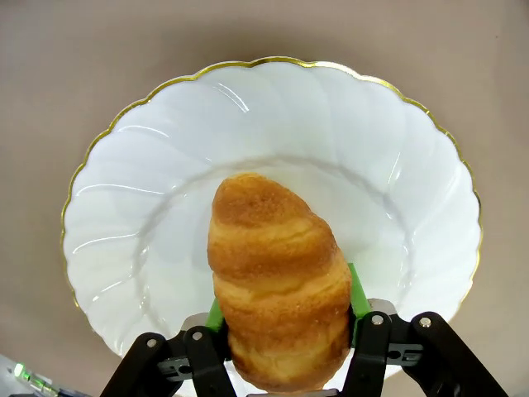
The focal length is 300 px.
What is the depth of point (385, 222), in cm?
12.9
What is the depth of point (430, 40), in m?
0.102
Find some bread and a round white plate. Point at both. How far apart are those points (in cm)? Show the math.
Bread: at (273, 249), depth ≈ 10.1 cm
Round white plate: at (165, 165), depth ≈ 11.4 cm
Offset in the image plane ≈ 5.2 cm
Depth offset = 11.4 - 10.1 = 1.3 cm
Total distance = √(offset in the image plane² + depth offset²) = √(5.2² + 1.3²) = 5.4 cm
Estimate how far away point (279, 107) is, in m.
0.104
